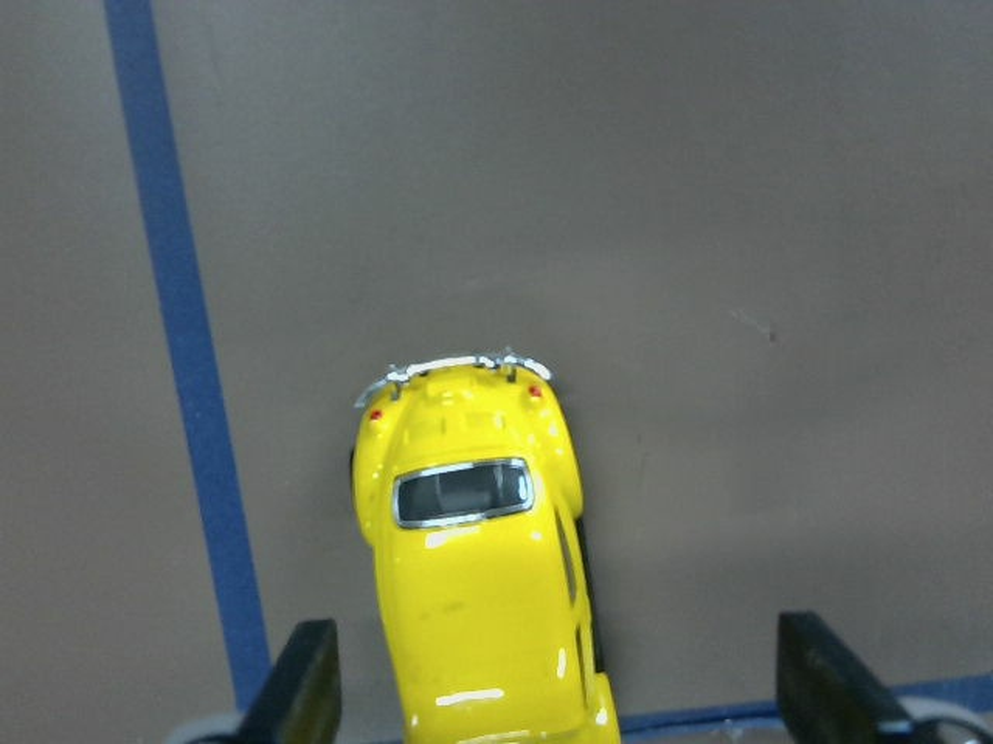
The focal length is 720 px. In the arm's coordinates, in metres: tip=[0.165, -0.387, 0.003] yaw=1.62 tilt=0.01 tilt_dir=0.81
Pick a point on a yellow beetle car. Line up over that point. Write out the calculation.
Yellow beetle car: pixel (467, 489)
Spot straight below the gripper: (554, 636)
Gap right in the picture: about -0.018 m
Gap up in the picture: about 0.040 m
Picture right, in the arm's axes = (cos(yaw), sin(yaw)) = (cos(1.62), sin(1.62)) = (-0.049, 0.999)
Picture up, in the arm's axes = (-sin(yaw), cos(yaw)) = (-0.999, -0.049)
Move = gap right * picture right + gap up * picture up = -0.018 * (-0.049, 0.999) + 0.040 * (-0.999, -0.049) = (-0.039, -0.020) m
New position = tip + move = (0.165, -0.387) + (-0.039, -0.020) = (0.126, -0.407) m
Length of the move = sqrt((-0.039)^2 + (-0.020)^2) = 0.044 m
Already lined up (within 0.02 m)? 0.044 >= 0.02, so no
